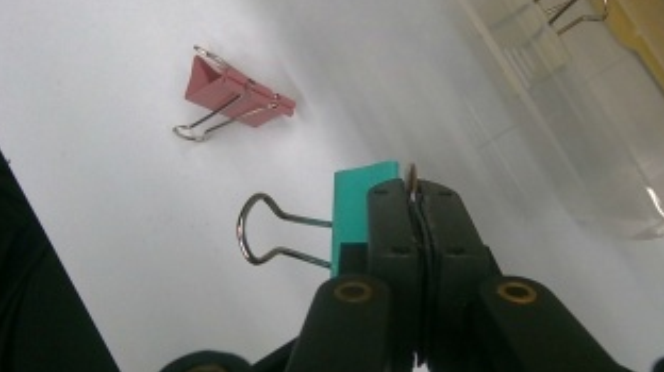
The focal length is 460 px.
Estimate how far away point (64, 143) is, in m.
0.238
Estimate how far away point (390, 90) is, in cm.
23.0
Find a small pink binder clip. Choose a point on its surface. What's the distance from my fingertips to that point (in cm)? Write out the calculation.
Where the fingertips would meet: pixel (408, 235), depth ≈ 11.2 cm
Small pink binder clip: pixel (224, 90), depth ≈ 19.5 cm
Forward = object depth - fingertip depth = 19.5 - 11.2 = 8.3 cm
Right of the fingertips ≈ -7.1 cm
Down from the fingertips ≈ -5.6 cm
Distance = √(forward² + right² + down²) = √(8.3² + (-7.1)² + (-5.6)²) = 12.3 cm
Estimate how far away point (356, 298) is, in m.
0.073
